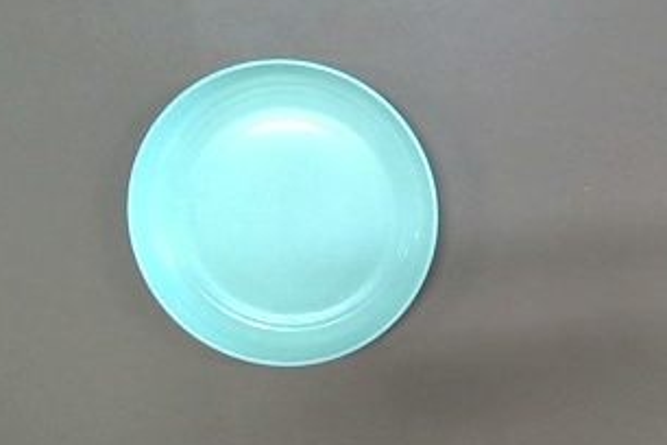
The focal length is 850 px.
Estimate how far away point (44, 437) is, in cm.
58.7
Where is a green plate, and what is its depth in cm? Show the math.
Pixel: (282, 214)
Edges: (127, 213), (439, 213)
Size in pixels = 439 - 127 = 312 px
True size ≈ 19.9 cm
Distance = focal length · true size / size in pixels = 850 · 19.9 / 312 = 54.2 cm
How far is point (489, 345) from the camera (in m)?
0.577
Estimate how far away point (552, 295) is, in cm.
57.2
